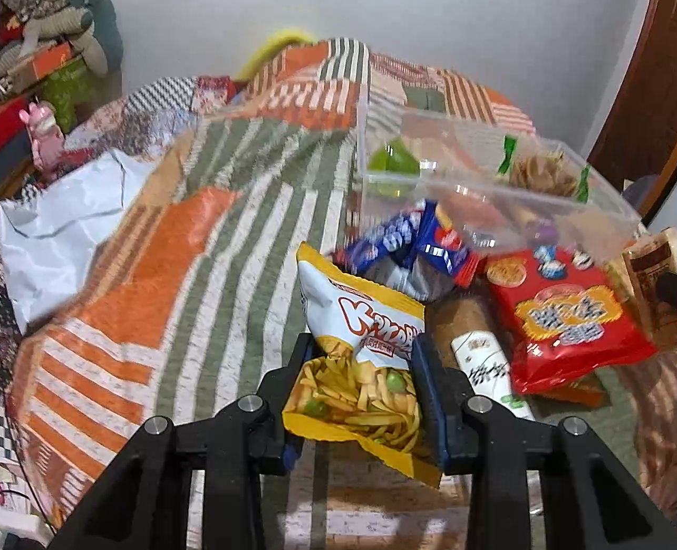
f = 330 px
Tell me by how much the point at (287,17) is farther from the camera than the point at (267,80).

It's 44.9 centimeters deeper.

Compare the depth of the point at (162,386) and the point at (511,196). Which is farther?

That's the point at (511,196).

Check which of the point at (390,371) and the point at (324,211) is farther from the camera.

I'd go with the point at (324,211).

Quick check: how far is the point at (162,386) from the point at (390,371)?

roughly 14.0 centimeters

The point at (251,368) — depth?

About 17.1 centimeters from the camera.

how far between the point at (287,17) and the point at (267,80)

I'd say 83.3 centimeters.

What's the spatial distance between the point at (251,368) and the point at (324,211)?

That's roughly 15.9 centimeters.

